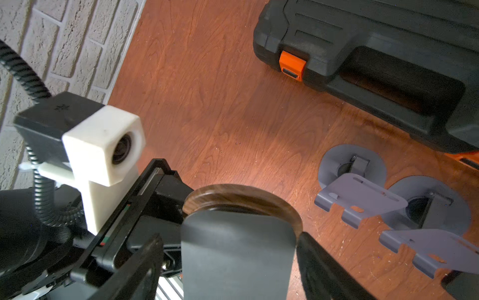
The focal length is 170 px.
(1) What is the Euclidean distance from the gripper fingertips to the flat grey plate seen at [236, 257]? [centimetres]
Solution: 0.9 cm.
